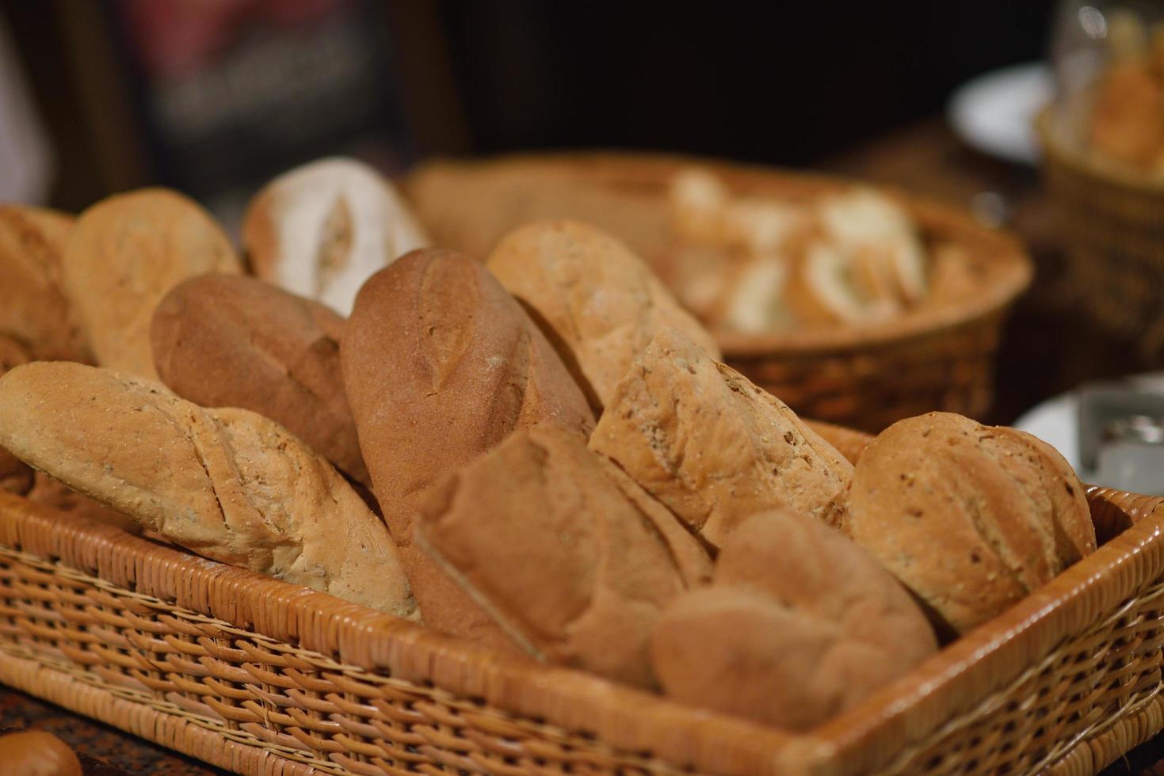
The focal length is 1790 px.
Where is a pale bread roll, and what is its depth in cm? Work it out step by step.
Position in the image: (562, 552)
Edge pixels: (446, 480), (658, 614)
Size in pixels = √((658 − 446)² + (614 − 480)²) = 251 px
Physical size ≈ 8.2 cm
Depth = focal length × physical size / size in pixels = 1790 × 8.2 / 251 = 58.5 cm
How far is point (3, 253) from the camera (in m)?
0.748
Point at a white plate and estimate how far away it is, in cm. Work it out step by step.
Position in the image: (1002, 111)
Edge pixels: (965, 142), (1050, 70)
Size in pixels = √((1050 − 965)² + (142 − 70)²) = 111 px
Physical size ≈ 7.7 cm
Depth = focal length × physical size / size in pixels = 1790 × 7.7 / 111 = 124.2 cm
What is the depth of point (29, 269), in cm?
74.9
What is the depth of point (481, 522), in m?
0.578
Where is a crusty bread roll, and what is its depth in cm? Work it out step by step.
Position in the image: (444, 392)
Edge pixels: (441, 619), (448, 252)
Size in pixels = √((448 − 441)² + (619 − 252)²) = 367 px
Physical size ≈ 13.6 cm
Depth = focal length × physical size / size in pixels = 1790 × 13.6 / 367 = 66.3 cm
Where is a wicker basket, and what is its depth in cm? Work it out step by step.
Position in the image: (778, 359)
Edge pixels: (424, 168), (992, 359)
Size in pixels = √((992 − 424)² + (359 − 168)²) = 599 px
Physical size ≈ 30.3 cm
Depth = focal length × physical size / size in pixels = 1790 × 30.3 / 599 = 90.5 cm
